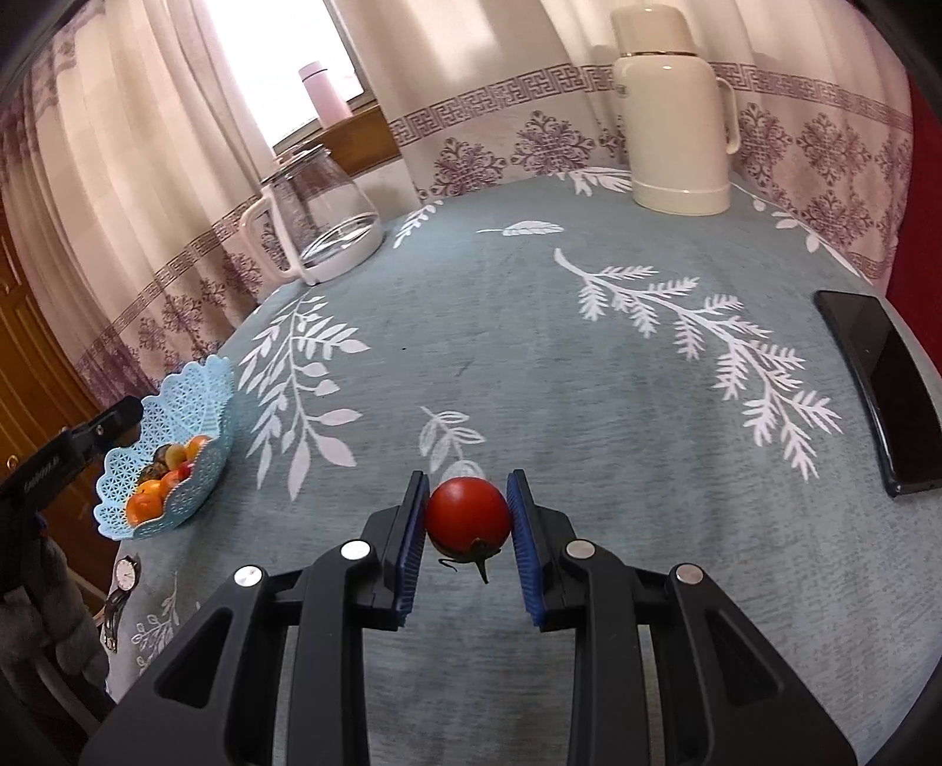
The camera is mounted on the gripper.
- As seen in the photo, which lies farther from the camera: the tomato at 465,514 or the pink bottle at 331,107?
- the pink bottle
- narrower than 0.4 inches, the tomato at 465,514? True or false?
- false
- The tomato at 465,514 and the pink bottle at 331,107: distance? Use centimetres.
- about 77 centimetres
